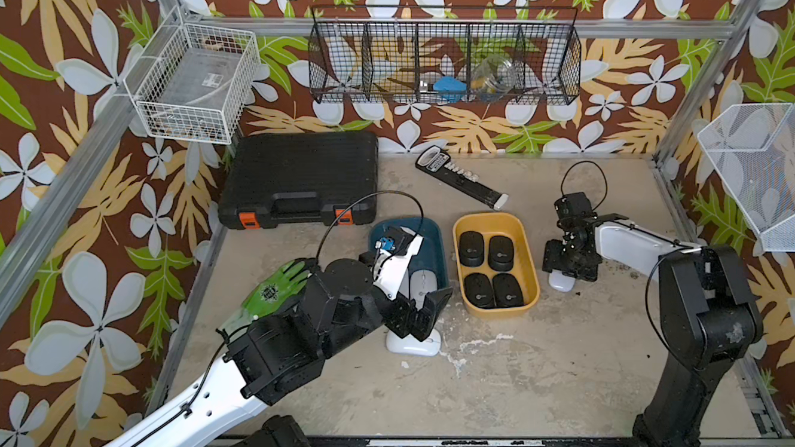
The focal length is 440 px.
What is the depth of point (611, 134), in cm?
121.5
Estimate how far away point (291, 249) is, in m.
1.04
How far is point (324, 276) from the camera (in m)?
0.48
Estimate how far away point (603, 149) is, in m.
1.24
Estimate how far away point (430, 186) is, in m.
1.17
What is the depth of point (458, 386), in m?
0.85
